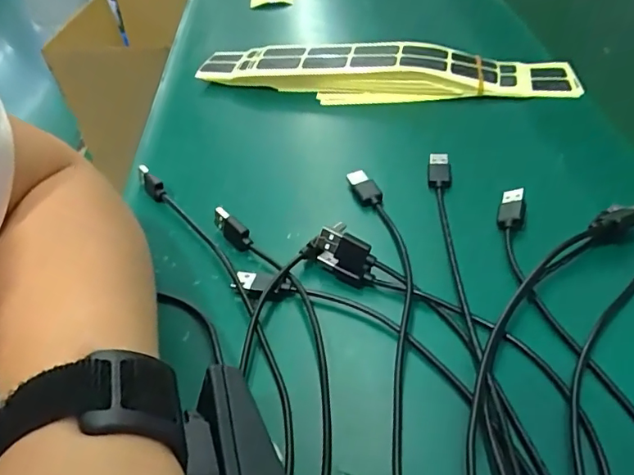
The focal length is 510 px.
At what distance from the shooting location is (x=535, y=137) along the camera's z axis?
367mm

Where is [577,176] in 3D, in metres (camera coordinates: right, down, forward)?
(0.185, -0.043, 0.363)

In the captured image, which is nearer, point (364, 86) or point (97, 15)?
point (364, 86)

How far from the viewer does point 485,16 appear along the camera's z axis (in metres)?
0.639

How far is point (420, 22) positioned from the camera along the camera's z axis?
0.629 m

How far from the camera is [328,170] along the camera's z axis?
0.419 m

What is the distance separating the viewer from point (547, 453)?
204mm

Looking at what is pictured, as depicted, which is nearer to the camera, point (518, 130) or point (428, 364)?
point (428, 364)

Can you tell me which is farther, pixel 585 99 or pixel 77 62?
pixel 77 62

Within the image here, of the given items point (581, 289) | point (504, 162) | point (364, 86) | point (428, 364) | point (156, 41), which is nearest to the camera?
point (428, 364)

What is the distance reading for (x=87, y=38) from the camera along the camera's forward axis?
1.232m

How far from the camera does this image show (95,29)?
3.952ft

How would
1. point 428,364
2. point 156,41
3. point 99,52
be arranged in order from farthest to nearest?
point 99,52, point 156,41, point 428,364

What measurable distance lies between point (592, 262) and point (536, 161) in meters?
0.100

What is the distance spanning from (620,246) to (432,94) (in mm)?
183

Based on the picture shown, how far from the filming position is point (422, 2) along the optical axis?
0.577 meters

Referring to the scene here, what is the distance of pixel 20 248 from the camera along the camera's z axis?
199 millimetres

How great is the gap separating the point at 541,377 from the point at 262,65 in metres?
0.322

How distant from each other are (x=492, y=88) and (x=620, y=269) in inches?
6.80

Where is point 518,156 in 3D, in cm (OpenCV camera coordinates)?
(14.1, -5.7, 36.0)

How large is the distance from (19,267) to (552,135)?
34.2 cm

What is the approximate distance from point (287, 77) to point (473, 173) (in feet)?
0.558

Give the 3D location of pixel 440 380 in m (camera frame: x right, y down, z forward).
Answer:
(0.057, 0.066, 0.236)
